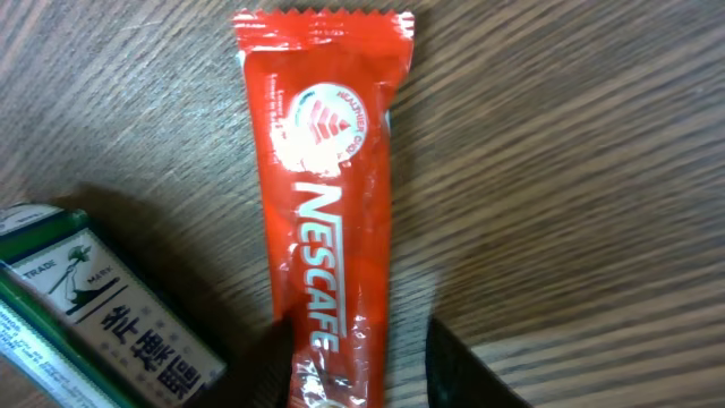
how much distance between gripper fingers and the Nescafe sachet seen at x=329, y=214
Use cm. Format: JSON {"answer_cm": 3.7}
